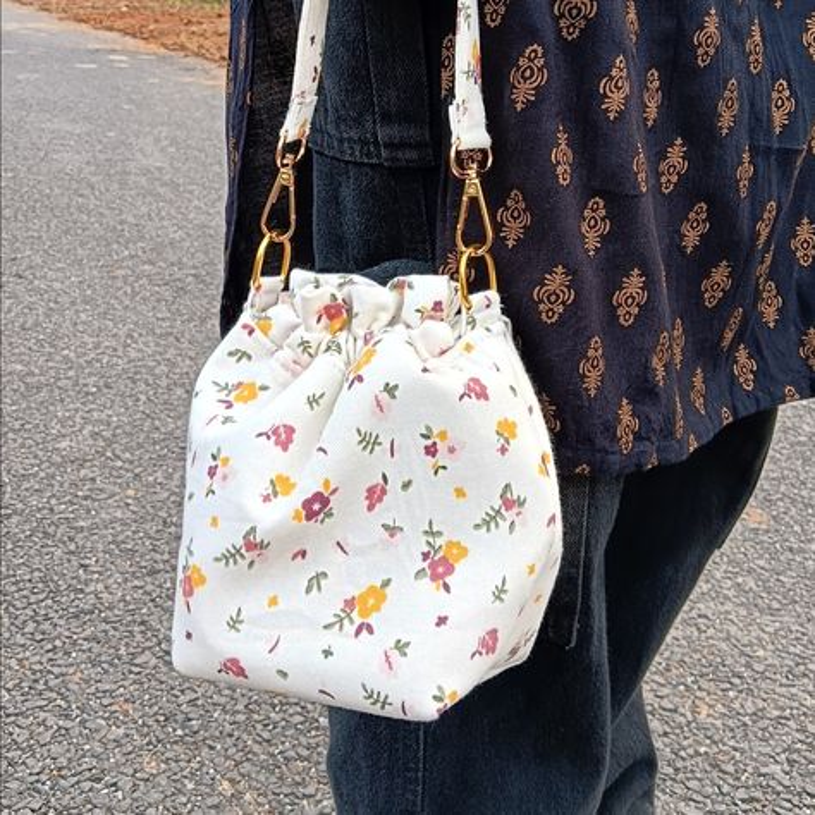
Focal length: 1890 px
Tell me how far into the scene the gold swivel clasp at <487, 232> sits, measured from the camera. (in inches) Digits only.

31.5

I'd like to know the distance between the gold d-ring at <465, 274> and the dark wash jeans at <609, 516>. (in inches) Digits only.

6.0

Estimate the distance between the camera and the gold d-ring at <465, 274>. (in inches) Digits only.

31.8

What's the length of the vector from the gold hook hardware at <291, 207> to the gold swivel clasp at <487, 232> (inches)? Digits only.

4.0

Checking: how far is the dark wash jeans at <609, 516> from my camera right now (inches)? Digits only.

35.0

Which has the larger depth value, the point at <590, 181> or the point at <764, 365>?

point at <764, 365>

